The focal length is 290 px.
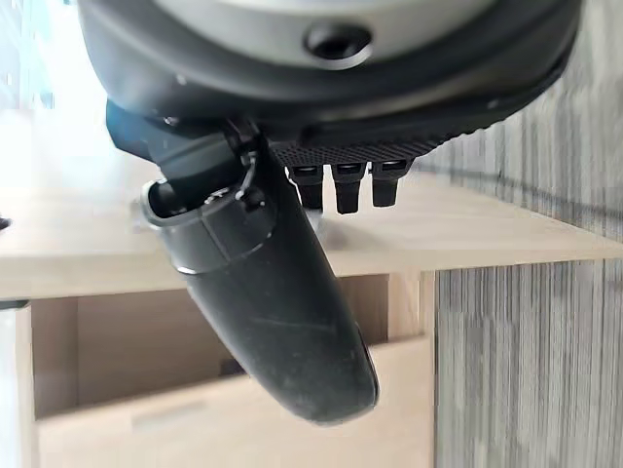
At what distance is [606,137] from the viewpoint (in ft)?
1.624

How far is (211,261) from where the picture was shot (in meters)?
0.063

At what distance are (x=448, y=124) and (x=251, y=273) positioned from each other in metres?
0.051

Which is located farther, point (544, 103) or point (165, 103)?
point (544, 103)

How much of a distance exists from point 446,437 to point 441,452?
0.050 meters

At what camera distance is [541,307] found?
0.591m

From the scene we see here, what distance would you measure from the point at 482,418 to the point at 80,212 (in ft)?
2.846

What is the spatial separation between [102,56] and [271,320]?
5.9 cm

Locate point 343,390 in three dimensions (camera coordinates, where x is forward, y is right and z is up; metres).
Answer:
(0.087, 0.010, -0.044)

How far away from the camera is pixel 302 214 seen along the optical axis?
7.3cm

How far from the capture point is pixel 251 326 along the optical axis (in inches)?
2.79

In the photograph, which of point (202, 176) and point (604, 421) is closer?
point (202, 176)

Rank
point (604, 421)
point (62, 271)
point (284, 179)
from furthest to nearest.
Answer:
point (604, 421)
point (62, 271)
point (284, 179)

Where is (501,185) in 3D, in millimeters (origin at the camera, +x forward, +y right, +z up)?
(651, 424, 128)

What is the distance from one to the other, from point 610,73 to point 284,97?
72.4cm

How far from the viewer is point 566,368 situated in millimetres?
555

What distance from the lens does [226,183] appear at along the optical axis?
62 mm

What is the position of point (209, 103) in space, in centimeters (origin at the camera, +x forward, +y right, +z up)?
(5.0, -1.7, 2.4)

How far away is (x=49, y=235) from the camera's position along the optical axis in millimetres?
121

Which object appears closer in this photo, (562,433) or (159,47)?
(159,47)

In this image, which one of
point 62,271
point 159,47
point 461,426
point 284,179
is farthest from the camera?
point 461,426

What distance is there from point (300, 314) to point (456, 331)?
0.798 meters

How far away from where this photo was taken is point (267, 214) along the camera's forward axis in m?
0.063
